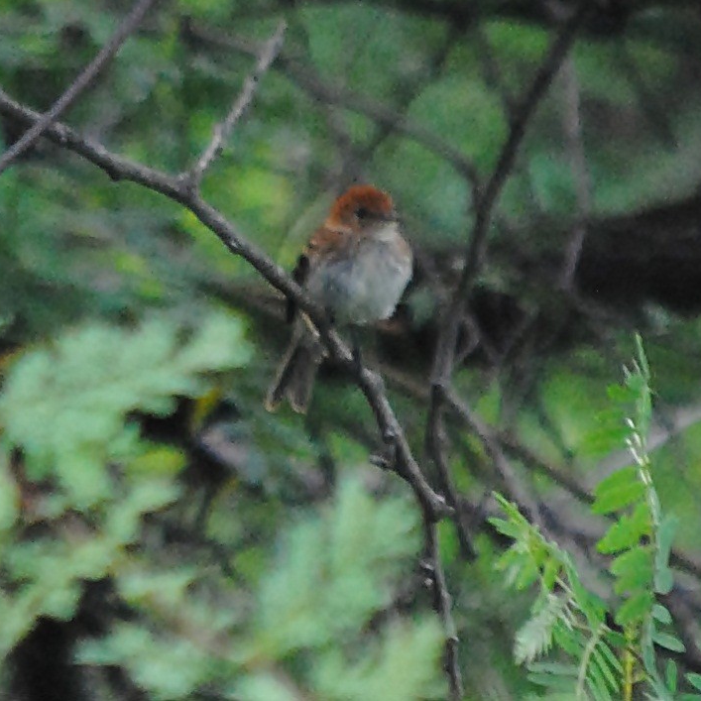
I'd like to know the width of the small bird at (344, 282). 4.7 cm
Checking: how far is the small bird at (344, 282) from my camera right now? 81.2 cm
